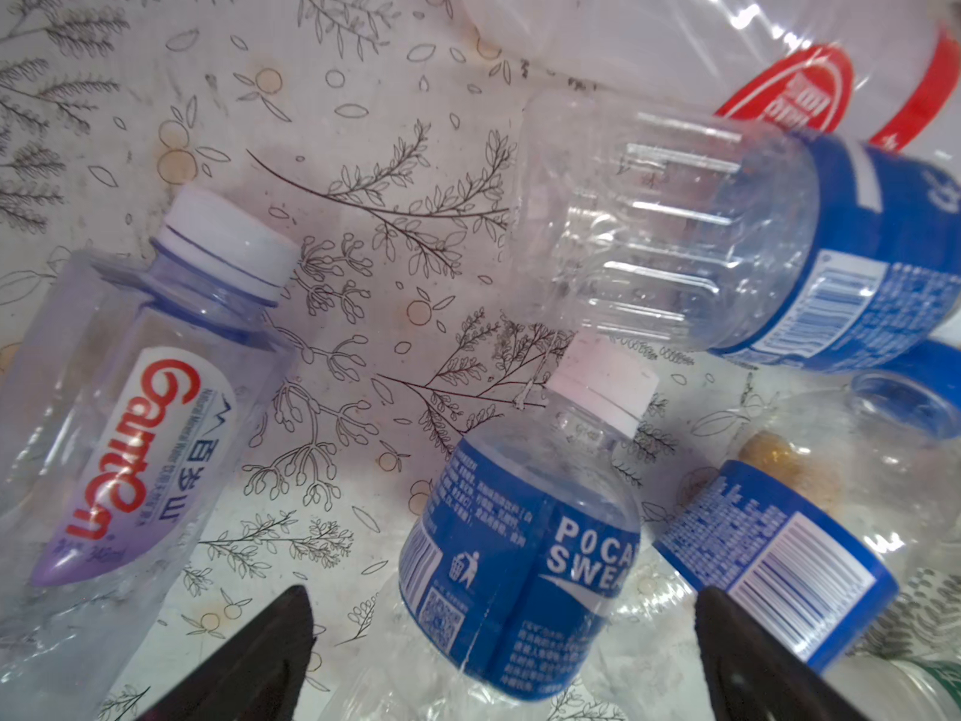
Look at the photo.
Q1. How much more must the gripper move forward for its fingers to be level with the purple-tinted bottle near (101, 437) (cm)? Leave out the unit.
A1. 2

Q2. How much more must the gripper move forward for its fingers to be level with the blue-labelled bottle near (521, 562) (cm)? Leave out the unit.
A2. 1

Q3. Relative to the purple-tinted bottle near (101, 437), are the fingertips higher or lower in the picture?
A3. Lower

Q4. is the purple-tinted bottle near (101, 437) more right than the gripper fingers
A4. No

